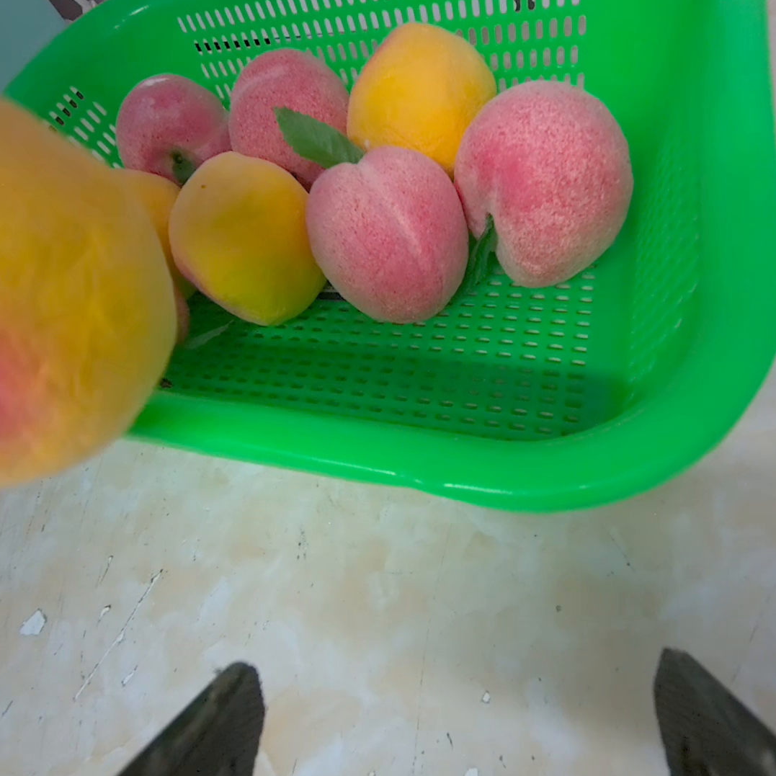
From the pink peach at column 383, row 219 to the green basket at column 547, row 399: what is the 3D move in camera-relative left/right, up/down and forward/back? -> 2.8 inches to the right, 2.7 inches down, 0.9 inches forward
Given a 5 inches finger opening, is the pink peach too wide? True or false? -> false
